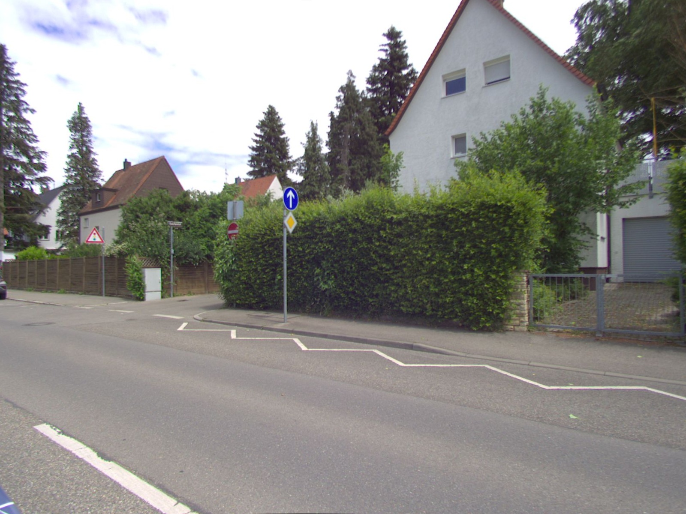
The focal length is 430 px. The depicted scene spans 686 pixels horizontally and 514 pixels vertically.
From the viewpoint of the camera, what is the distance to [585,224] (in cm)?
1475

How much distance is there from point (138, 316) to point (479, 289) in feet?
35.8

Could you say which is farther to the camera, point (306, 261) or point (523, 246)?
point (306, 261)

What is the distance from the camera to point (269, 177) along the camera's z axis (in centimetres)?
5758

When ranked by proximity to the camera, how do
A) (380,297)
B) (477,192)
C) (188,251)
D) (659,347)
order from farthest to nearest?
(188,251)
(380,297)
(477,192)
(659,347)

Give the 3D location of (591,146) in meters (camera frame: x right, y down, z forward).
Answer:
(6.63, -2.88, 12.01)

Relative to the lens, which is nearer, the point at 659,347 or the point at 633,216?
the point at 659,347

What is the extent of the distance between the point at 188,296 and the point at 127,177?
2750 centimetres

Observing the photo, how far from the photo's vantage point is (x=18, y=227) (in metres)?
46.0

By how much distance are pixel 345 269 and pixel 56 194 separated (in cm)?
5679

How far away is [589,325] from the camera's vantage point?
9751 mm

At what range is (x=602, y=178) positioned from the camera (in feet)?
38.1

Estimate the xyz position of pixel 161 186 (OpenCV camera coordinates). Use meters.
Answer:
(-17.09, -6.45, 39.04)

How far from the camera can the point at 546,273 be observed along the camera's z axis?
1074cm

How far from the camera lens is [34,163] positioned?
47031 millimetres

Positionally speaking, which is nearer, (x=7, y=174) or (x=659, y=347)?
(x=659, y=347)

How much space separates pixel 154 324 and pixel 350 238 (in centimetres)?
618

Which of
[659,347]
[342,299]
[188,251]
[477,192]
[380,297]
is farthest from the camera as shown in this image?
[188,251]

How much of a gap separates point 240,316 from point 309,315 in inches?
87.7

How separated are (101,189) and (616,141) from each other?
1976 inches

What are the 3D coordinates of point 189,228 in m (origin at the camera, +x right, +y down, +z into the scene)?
(-7.74, -1.42, 20.98)

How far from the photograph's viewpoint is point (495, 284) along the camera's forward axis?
922 cm

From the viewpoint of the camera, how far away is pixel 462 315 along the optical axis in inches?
378
